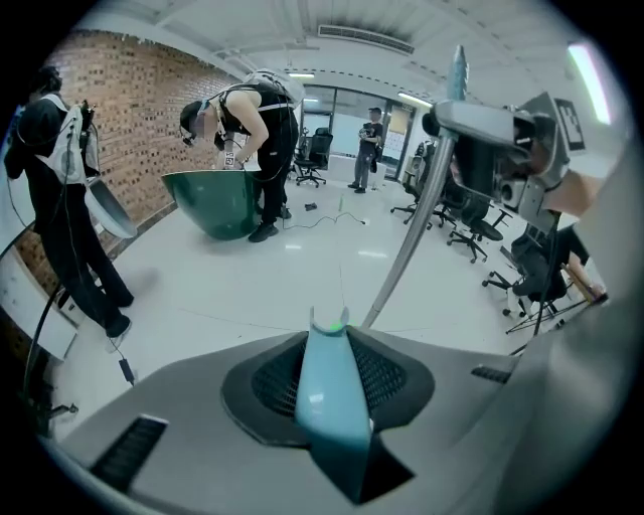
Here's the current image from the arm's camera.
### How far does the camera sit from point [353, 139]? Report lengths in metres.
3.825 metres.

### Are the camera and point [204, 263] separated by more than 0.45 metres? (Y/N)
Y.

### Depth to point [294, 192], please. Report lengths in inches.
94.0 inches.

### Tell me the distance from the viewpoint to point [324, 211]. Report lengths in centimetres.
190.6 centimetres.

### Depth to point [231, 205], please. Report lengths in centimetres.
94.2 centimetres.

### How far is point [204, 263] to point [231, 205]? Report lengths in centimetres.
49.2 centimetres.

